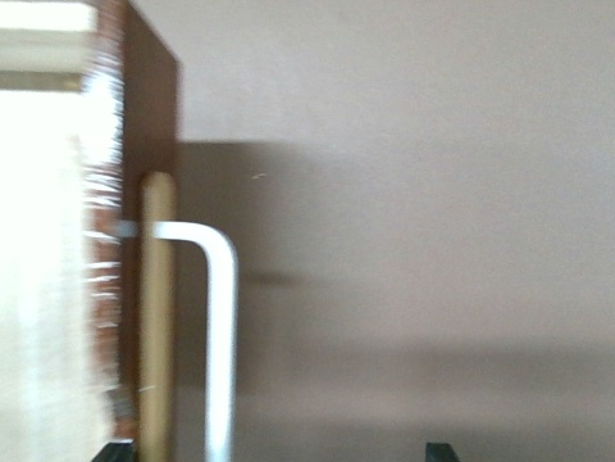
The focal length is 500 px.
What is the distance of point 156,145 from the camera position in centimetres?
21.3

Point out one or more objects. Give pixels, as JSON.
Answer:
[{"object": "handle", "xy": [224, 340]}]

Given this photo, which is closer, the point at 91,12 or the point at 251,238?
the point at 91,12

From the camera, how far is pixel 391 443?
1.128ft

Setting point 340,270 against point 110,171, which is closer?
point 110,171

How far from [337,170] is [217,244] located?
0.510 feet

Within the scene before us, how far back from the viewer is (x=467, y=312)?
339mm

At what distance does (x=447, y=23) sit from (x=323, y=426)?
292 mm

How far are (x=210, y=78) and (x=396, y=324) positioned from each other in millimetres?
216

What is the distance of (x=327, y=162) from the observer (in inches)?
13.74

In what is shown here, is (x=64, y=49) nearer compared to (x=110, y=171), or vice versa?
(x=110, y=171)

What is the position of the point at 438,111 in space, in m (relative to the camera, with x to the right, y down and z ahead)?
(0.089, -0.081, 0.342)

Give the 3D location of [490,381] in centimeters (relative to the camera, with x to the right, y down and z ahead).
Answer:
(12.7, 10.5, 33.7)

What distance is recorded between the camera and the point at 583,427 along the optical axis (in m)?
0.331

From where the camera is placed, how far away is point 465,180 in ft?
1.115

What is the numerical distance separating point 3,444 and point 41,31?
201 millimetres

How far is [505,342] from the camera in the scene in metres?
0.336

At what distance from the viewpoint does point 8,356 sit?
247 millimetres
